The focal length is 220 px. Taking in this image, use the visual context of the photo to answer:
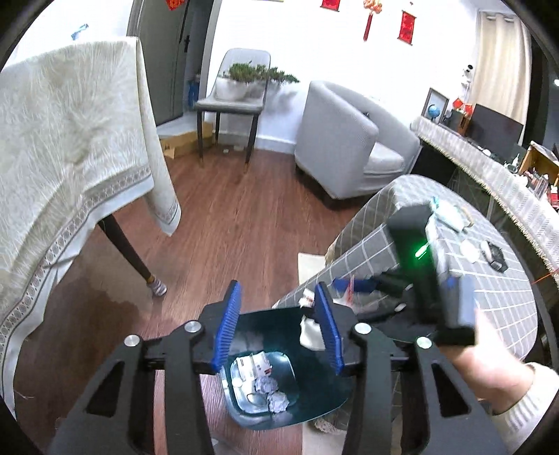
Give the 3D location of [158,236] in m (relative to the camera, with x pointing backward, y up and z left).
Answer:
(-0.823, -0.021, 0.513)

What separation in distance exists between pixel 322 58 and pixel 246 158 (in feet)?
3.176

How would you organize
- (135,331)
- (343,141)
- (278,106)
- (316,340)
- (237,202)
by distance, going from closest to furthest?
(316,340)
(135,331)
(343,141)
(237,202)
(278,106)

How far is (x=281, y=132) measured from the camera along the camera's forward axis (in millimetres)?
1595

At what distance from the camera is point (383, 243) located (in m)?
0.289

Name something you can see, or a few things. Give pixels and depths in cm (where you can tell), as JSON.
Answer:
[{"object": "tissue pack", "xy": [449, 216], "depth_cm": 28.6}, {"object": "cream-clothed table", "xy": [69, 157]}, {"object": "dark teal trash bin", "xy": [316, 388]}, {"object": "grey armchair", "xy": [348, 147], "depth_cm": 93.4}]

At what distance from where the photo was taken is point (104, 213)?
0.266m

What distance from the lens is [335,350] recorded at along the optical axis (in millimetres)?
71

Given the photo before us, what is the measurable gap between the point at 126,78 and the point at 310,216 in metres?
1.013

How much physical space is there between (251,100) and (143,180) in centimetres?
116.7

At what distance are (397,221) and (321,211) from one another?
41.76 inches

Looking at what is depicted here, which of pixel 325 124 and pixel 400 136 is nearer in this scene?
pixel 325 124

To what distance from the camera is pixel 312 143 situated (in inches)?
44.77

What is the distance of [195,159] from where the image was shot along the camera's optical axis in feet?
4.499

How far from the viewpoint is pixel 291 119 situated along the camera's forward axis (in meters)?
1.520

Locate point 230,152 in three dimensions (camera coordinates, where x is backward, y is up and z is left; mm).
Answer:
(-1544, 612, 361)

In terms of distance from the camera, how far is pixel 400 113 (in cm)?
137.7

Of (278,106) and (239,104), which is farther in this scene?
(278,106)
